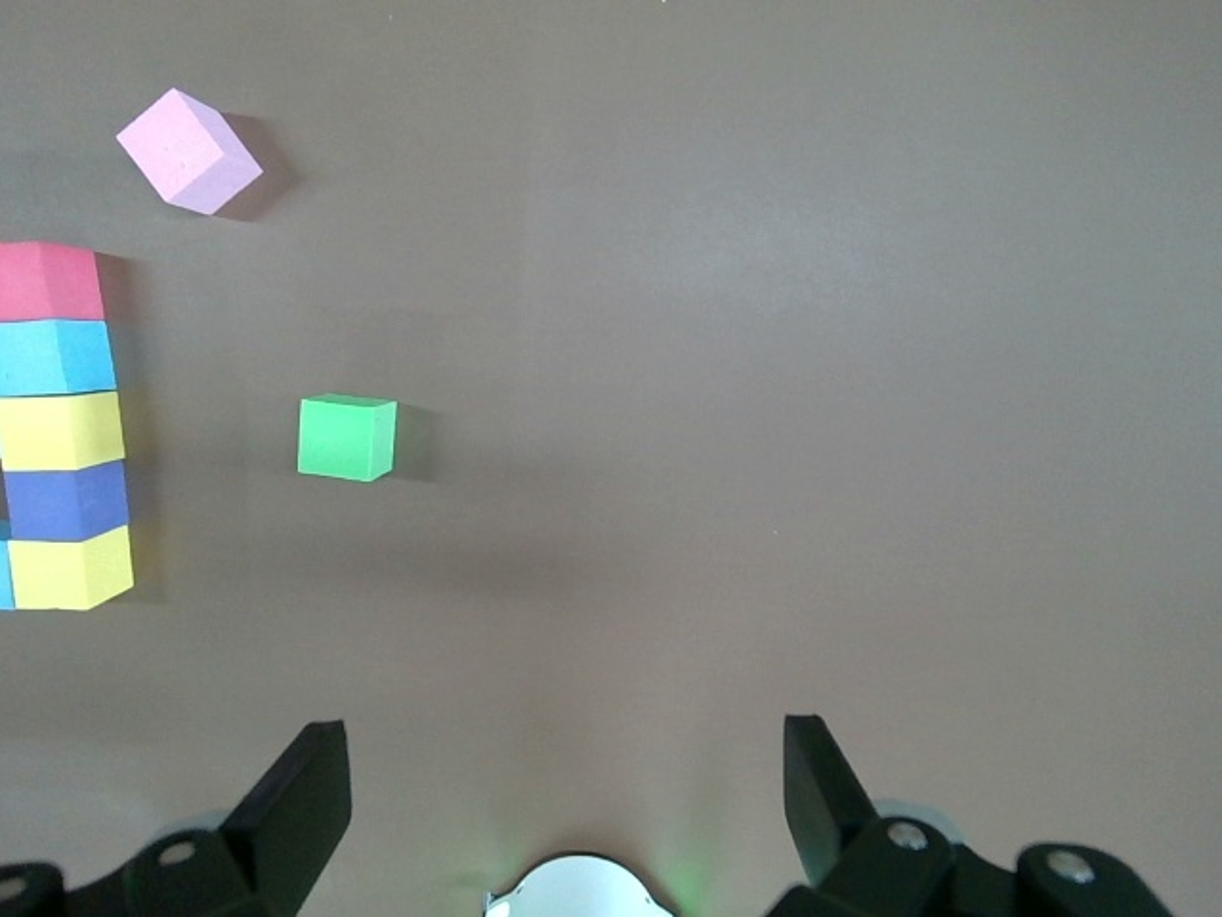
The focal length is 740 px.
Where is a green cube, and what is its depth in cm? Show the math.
Location: (346, 440)
Endpoints: (300, 433), (393, 441)
Size in the image = √((393 − 300)² + (441 − 433)²) = 93 px
True size ≈ 7.4 cm
Depth = focal length × true size / size in the image = 740 × 7.4 / 93 = 58.9 cm
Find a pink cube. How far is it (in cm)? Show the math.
Location: (184, 148)
Endpoints: (153, 184), (226, 122)
Size in the image = √((226 − 153)² + (184 − 122)²) = 96 px
True size ≈ 7.7 cm
Depth = focal length × true size / size in the image = 740 × 7.7 / 96 = 59.4 cm
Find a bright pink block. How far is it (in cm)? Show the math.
Location: (48, 281)
Endpoints: (52, 243), (52, 318)
Size in the image = 318 − 243 = 75 px
True size ≈ 6.1 cm
Depth = focal length × true size / size in the image = 740 × 6.1 / 75 = 60.2 cm
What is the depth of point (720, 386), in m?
0.639
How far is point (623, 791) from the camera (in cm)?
70.8
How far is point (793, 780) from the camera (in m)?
0.142
